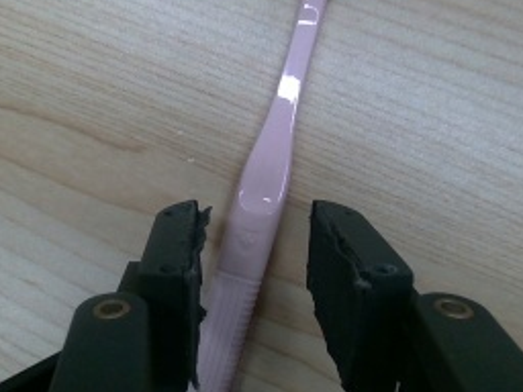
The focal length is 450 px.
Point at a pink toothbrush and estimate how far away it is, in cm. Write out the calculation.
Location: (268, 186)
Opposite edges: (232, 207), (279, 220)
Apparent size = √((279 − 232)² + (220 − 207)²) = 49 px
Real size ≈ 1.3 cm
Distance from the camera = focal length × real size ÷ apparent size = 450 × 1.3 ÷ 49 = 11.9 cm
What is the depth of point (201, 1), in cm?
11.3
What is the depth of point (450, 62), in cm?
10.8
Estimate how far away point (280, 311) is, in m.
0.12
